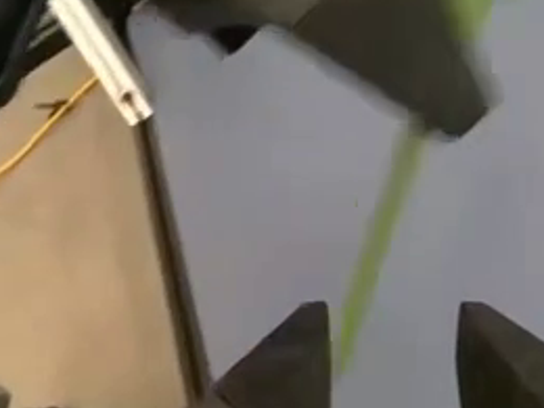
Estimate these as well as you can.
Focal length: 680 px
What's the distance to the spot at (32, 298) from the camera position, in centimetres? 168
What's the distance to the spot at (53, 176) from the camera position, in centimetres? 179
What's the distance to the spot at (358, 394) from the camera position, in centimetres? 35
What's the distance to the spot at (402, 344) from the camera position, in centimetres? 34
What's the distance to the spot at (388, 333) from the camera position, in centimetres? 35
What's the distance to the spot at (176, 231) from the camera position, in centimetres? 44
